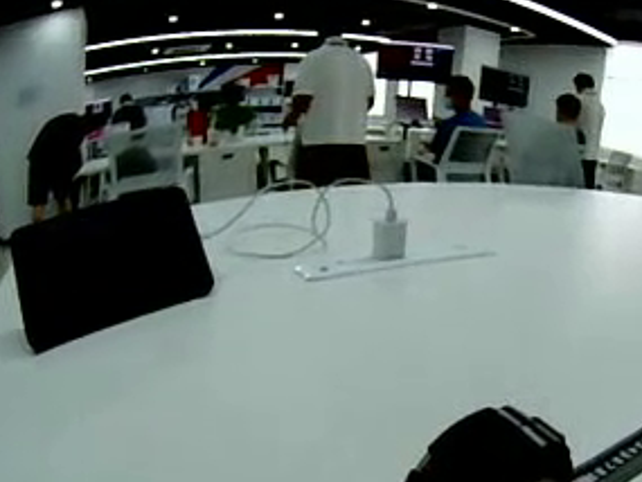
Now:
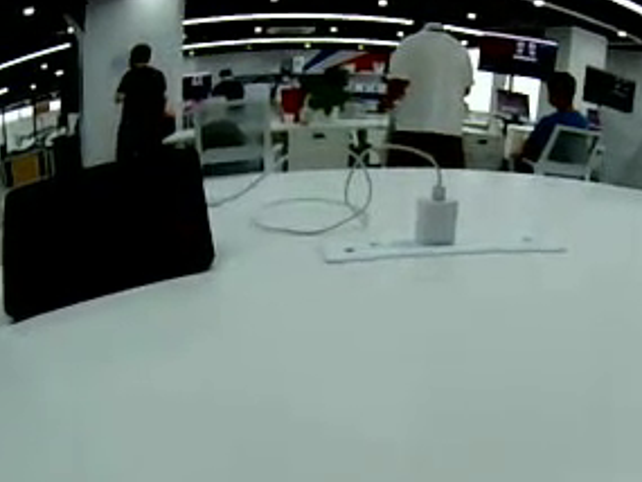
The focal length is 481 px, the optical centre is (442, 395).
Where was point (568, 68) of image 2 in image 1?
[464, 70]
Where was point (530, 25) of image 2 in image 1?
[423, 27]
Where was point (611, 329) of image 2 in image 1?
[545, 314]
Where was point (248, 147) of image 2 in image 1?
[160, 173]
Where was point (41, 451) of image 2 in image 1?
[136, 451]
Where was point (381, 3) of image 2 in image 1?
[277, 16]
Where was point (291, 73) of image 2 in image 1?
[187, 92]
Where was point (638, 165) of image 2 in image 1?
[537, 158]
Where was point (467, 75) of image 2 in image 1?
[369, 85]
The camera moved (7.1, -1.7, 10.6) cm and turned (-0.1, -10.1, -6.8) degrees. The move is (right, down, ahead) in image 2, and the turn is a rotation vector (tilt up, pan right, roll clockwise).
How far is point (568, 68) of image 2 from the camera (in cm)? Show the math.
Same point in image 1: (464, 70)
Lens distortion: too large to triangulate
Estimated depth ~ 518.6 cm
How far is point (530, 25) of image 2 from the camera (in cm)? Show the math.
Same point in image 1: (423, 27)
Lens distortion: too large to triangulate
Estimated depth ~ 523.2 cm
